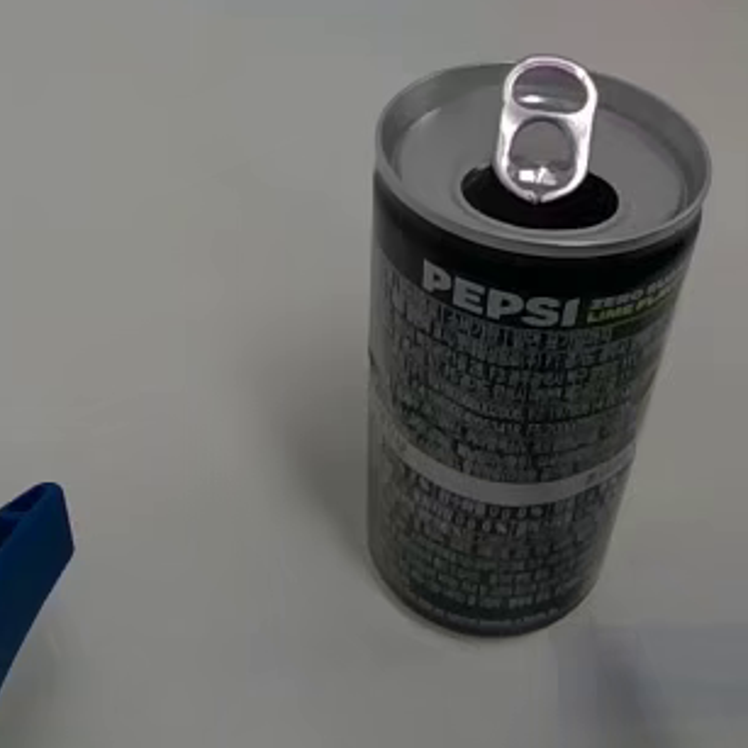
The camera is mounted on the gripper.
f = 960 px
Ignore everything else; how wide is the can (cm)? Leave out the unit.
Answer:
4.9
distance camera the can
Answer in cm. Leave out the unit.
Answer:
13.4
